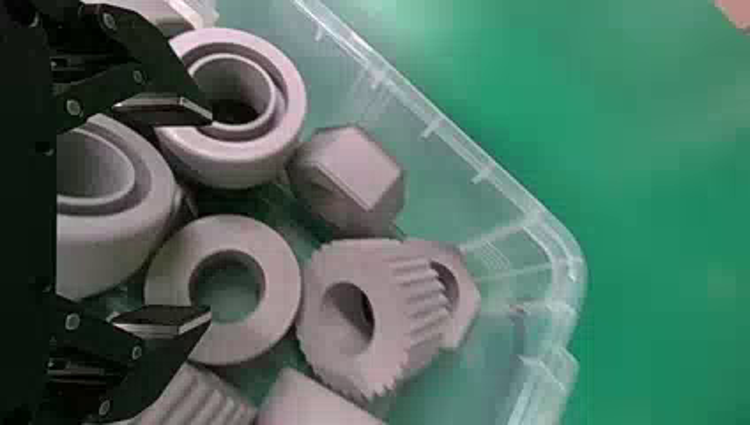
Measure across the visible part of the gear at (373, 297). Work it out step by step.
True size ≈ 10.0 cm
Opposite edges: (373, 241), (373, 397)
Size in pixels = 397 − 241 = 156 px
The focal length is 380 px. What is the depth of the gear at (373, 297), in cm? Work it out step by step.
Depth = focal length × true size / size in pixels = 380 × 10.0 / 156 = 24.4 cm
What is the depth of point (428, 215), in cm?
33.3
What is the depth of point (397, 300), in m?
0.236
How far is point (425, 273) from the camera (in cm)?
26.2
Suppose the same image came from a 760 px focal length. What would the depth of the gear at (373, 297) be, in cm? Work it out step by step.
Depth = focal length × true size / size in pixels = 760 × 10.0 / 156 = 48.7 cm
